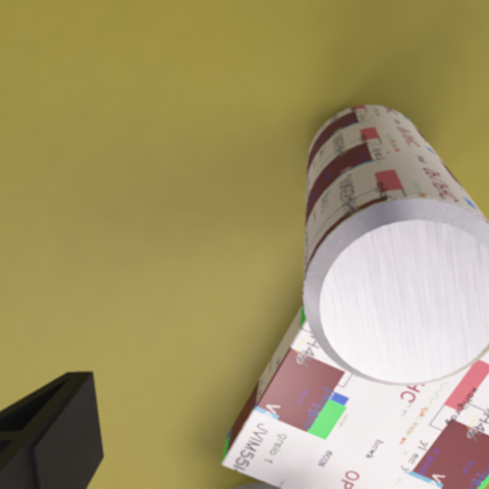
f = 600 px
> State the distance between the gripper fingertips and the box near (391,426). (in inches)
approximately 7.8 in
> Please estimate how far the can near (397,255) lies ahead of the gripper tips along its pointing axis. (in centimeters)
approximately 3.5 cm
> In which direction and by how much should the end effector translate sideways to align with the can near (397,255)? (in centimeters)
1.0 cm right
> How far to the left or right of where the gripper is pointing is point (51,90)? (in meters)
0.121 m left
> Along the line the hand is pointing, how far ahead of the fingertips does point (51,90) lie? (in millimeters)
approximately 167 mm
